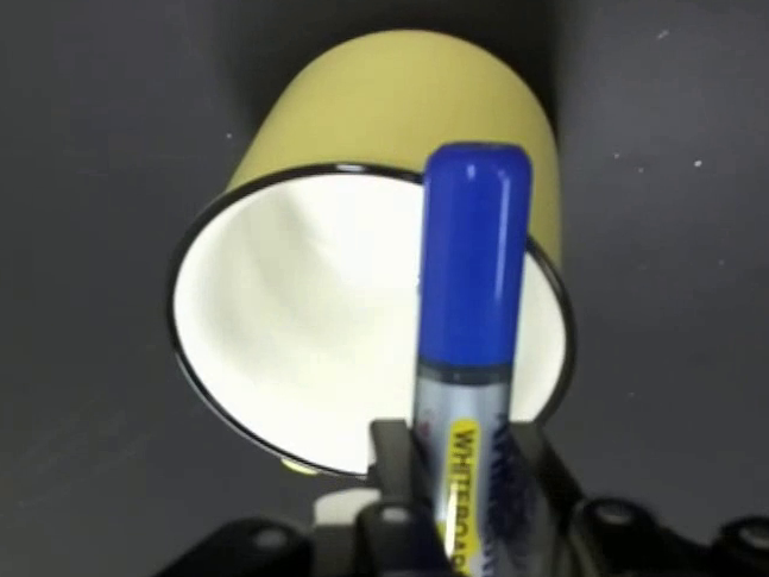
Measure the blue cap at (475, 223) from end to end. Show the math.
Physical size: about 3.6 cm
Edges: (470, 366), (479, 145)
Size in pixels = sqrt((479 - 470)^2 + (366 - 145)^2) = 221 px
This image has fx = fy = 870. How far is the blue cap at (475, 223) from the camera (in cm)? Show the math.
Distance = focal length * physical size / size in pixels = 870 * 3.6 / 221 = 14.2 cm
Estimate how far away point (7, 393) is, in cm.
37.8
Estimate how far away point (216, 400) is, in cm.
22.6
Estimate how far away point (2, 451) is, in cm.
40.8
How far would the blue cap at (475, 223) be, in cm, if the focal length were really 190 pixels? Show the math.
Distance = focal length * physical size / size in pixels = 190 * 3.6 / 221 = 3.1 cm
